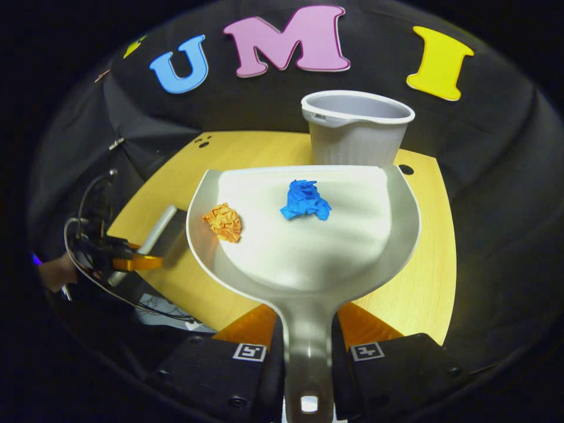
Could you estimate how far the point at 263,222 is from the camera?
0.17 m

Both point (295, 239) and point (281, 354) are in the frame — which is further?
point (295, 239)

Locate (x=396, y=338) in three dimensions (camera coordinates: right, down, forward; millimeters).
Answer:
(53, 71, 58)

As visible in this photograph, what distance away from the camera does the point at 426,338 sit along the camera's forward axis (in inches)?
1.92

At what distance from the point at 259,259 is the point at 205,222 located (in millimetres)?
65

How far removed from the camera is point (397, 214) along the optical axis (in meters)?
0.15

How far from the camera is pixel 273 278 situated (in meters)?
0.15

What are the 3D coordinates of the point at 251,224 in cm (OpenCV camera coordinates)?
(-2.9, 1.4, 17.4)

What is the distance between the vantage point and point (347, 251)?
0.494 feet

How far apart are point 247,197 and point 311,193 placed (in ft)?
0.20

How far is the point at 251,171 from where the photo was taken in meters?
0.19

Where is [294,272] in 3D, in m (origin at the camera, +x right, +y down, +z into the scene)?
(0.009, 0.058, 0.148)

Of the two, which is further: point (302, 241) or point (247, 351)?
point (302, 241)

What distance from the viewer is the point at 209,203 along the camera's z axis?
0.18 meters

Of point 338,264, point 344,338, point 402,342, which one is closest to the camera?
point 402,342

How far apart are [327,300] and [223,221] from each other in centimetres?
11.8

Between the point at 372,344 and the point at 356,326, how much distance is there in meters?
0.03

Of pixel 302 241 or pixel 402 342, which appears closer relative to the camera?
pixel 402 342

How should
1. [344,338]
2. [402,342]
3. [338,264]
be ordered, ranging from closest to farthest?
[402,342], [344,338], [338,264]

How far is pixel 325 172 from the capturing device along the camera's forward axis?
17.3 centimetres

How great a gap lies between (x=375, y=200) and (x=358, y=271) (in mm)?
77

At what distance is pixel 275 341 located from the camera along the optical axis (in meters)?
0.08
